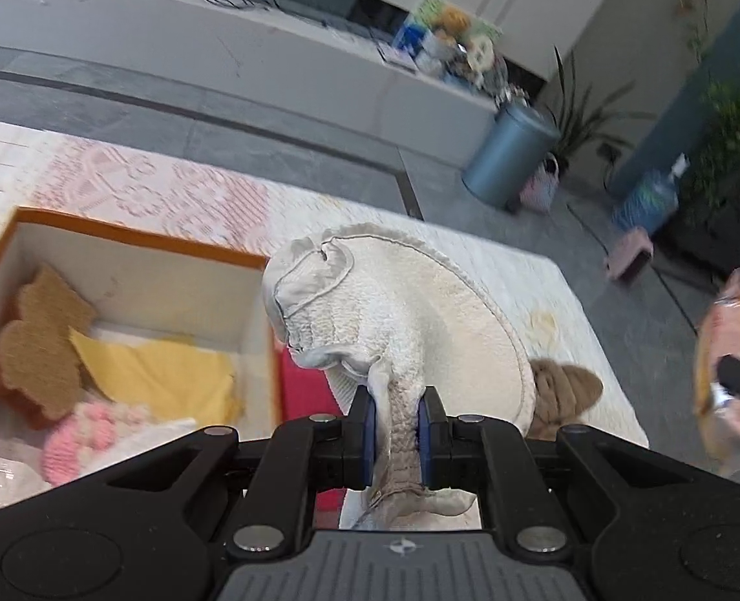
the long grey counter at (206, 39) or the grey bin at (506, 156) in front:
The long grey counter
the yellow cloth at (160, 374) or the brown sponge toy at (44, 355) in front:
The brown sponge toy
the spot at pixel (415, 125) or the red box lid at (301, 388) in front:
The red box lid at (301, 388)
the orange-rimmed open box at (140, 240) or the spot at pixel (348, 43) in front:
The orange-rimmed open box at (140, 240)
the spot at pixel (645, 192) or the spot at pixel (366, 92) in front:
The spot at pixel (366, 92)
